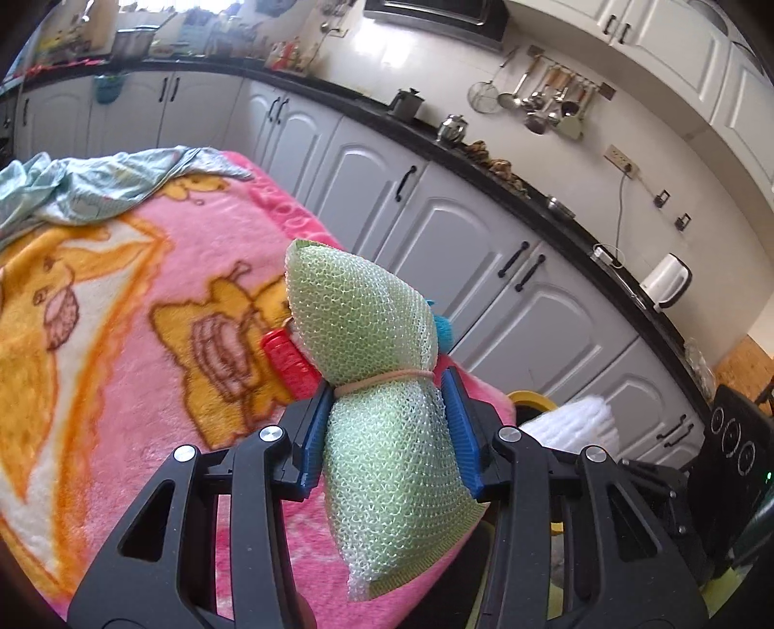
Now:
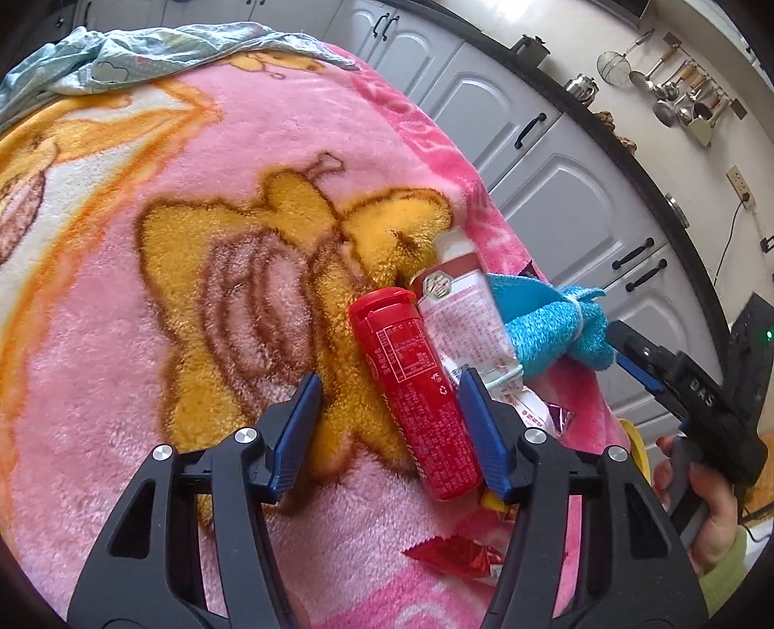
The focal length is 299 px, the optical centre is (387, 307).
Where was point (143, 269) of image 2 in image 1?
[161, 339]
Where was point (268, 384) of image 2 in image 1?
[230, 381]
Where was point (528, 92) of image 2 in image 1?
[399, 150]
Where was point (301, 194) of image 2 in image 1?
[229, 290]
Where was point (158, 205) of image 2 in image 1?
[157, 307]
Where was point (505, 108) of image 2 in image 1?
[383, 169]
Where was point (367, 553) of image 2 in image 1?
hidden
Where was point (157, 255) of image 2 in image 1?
[166, 332]
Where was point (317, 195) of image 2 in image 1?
[238, 289]
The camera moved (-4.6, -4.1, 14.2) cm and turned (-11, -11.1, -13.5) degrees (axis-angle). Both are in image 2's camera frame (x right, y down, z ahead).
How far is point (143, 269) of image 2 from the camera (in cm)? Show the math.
Same point in image 1: (161, 339)
Lens distortion: too large to triangulate
Depth ≈ 10.0 cm
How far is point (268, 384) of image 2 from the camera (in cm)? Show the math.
Same point in image 1: (230, 381)
Lens distortion: too large to triangulate
Depth ≈ 10.8 cm
